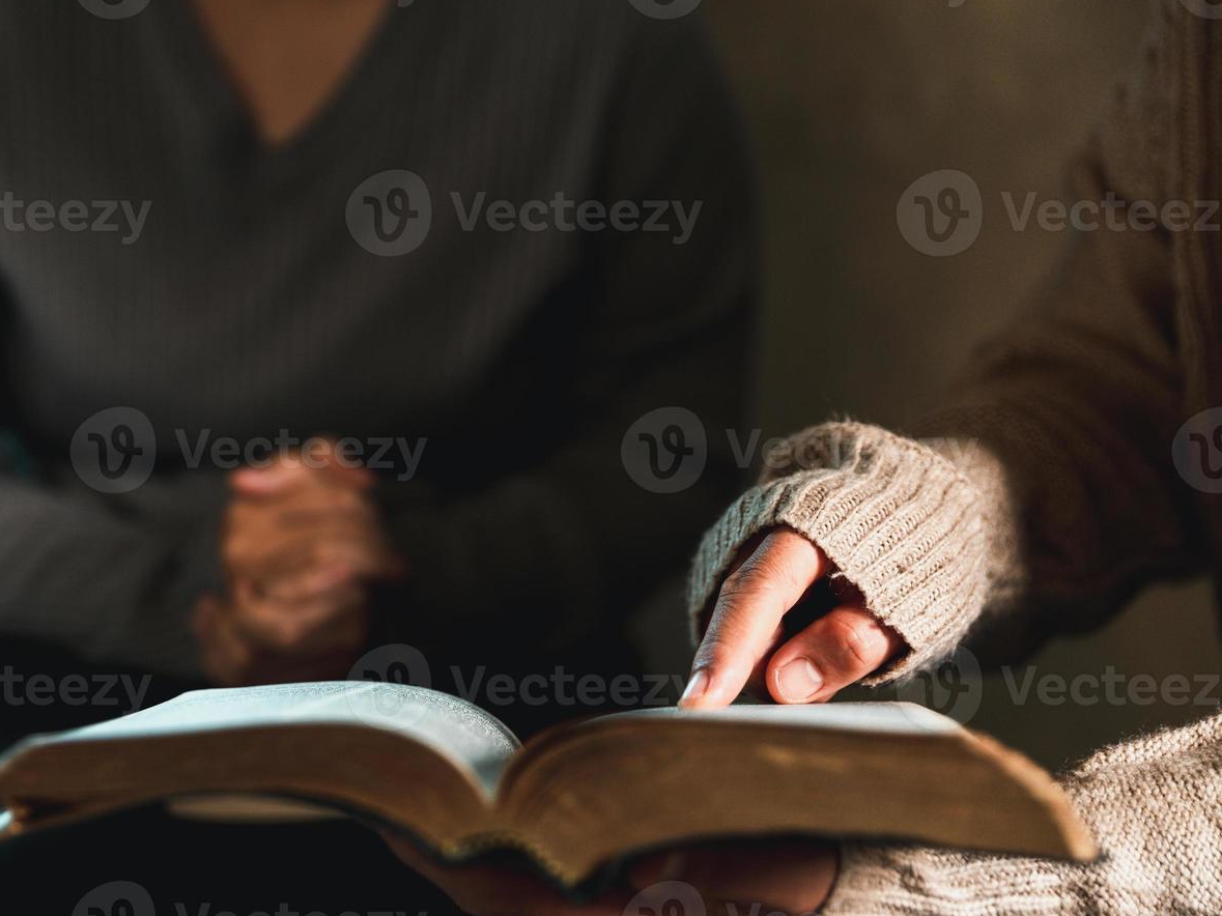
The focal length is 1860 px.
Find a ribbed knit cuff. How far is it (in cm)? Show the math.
Location: (869, 533)
Edge pixels: (747, 493), (988, 572)
Apparent size = sqrt((988 - 747)^2 + (572 - 493)^2) = 254 px
Real size ≈ 7.3 cm
Depth = focal length * real size / apparent size = 1860 * 7.3 / 254 = 53.5 cm
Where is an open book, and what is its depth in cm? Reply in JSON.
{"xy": [543, 782], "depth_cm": 42.5}
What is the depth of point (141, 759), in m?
0.431
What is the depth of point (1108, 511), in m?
0.647
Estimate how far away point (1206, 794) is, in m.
0.492
